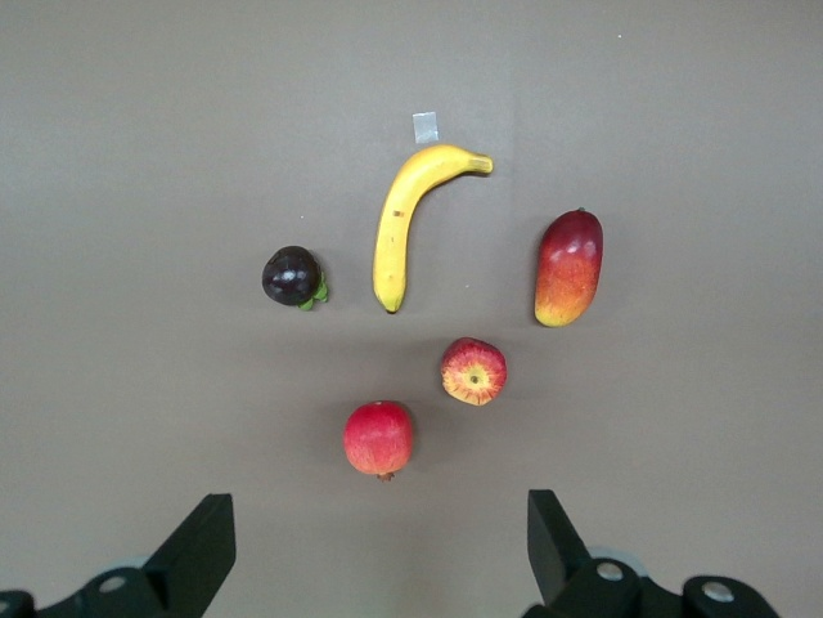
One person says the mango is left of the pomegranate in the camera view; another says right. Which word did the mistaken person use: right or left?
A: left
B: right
A: left
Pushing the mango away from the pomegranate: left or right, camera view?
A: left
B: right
B: right
